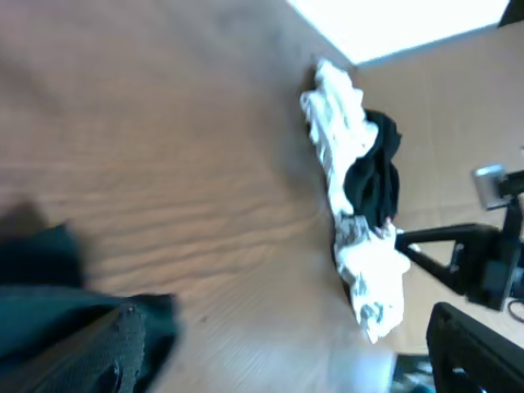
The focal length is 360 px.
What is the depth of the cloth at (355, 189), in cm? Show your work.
True size ≈ 52.3 cm
Edge pixels: (324, 60), (389, 331)
Size in pixels = √((389 - 324)² + (331 - 60)²) = 279 px
Depth = focal length · true size / size in pixels = 360 · 52.3 / 279 = 67.5 cm
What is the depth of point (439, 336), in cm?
8.9
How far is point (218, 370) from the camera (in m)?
0.28
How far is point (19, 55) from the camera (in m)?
0.18
